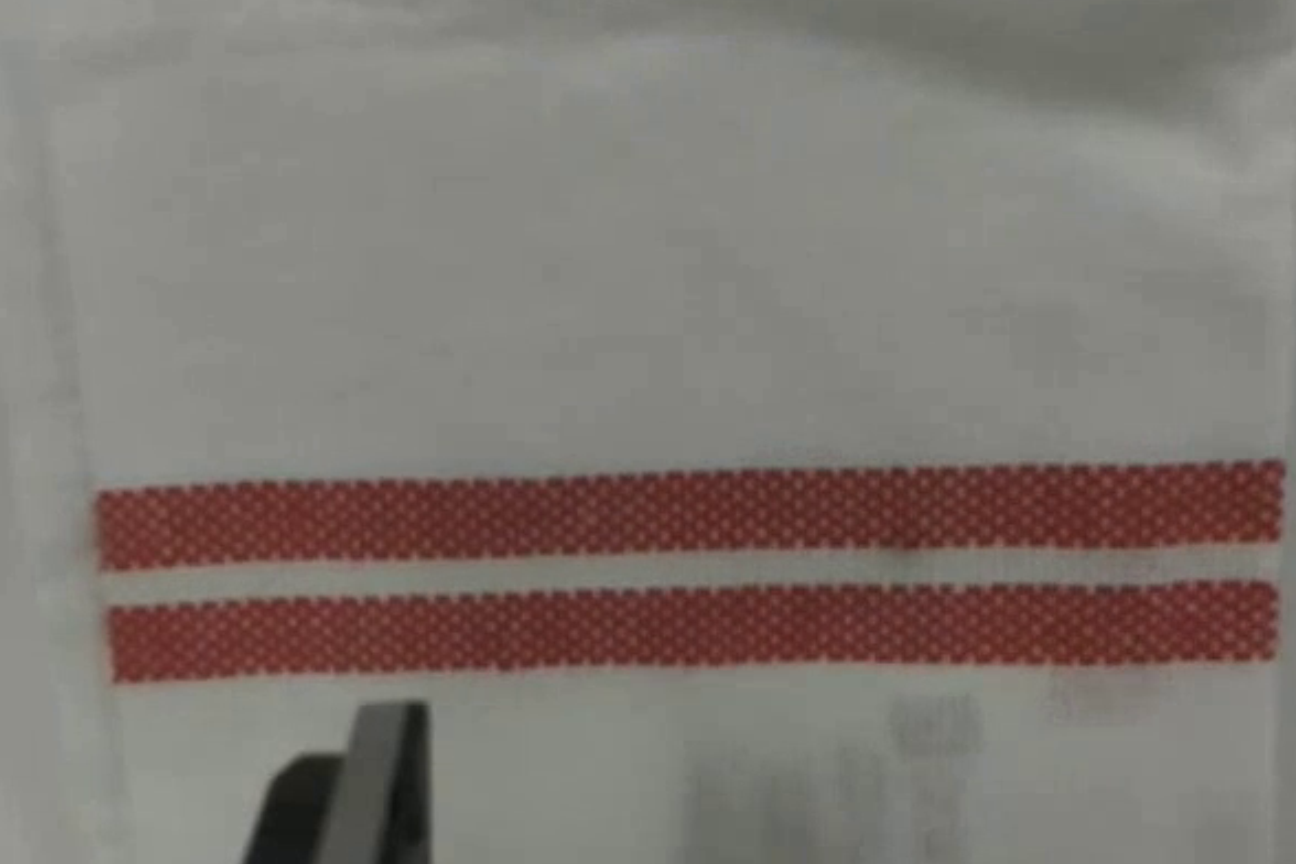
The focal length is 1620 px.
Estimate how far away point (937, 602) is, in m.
0.21
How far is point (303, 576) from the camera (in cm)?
21.3
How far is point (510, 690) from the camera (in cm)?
21.6
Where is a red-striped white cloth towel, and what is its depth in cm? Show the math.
Pixel: (642, 320)
Edge pixels: (28, 516), (1282, 506)
Apparent span = sqrt((1282 - 28)^2 + (516 - 506)^2) = 1254 px
True span: about 16.4 cm
Distance = focal length * true span / apparent span = 1620 * 16.4 / 1254 = 21.2 cm
